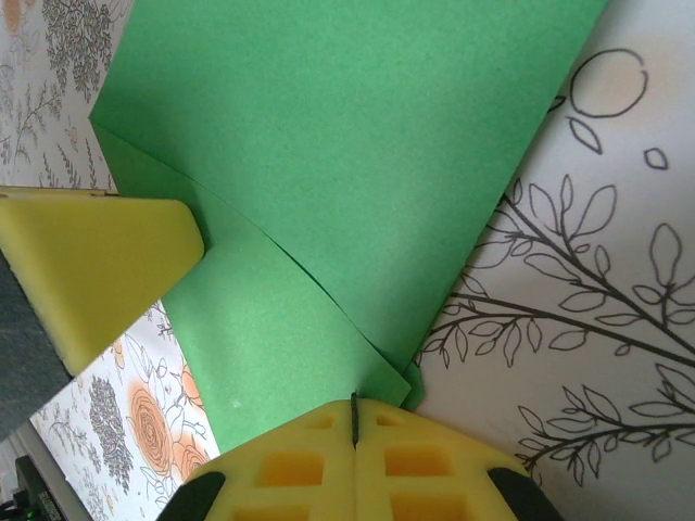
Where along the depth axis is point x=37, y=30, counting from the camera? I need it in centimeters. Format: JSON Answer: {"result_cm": 21.5}
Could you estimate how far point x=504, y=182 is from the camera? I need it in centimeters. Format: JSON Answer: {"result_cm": 6.5}
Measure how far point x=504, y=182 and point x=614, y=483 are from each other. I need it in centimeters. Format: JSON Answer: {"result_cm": 4.8}
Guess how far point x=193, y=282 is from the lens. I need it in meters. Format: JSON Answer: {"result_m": 0.121}
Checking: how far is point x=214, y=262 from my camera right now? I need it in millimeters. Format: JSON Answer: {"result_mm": 113}
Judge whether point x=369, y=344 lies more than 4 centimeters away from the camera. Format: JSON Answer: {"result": true}
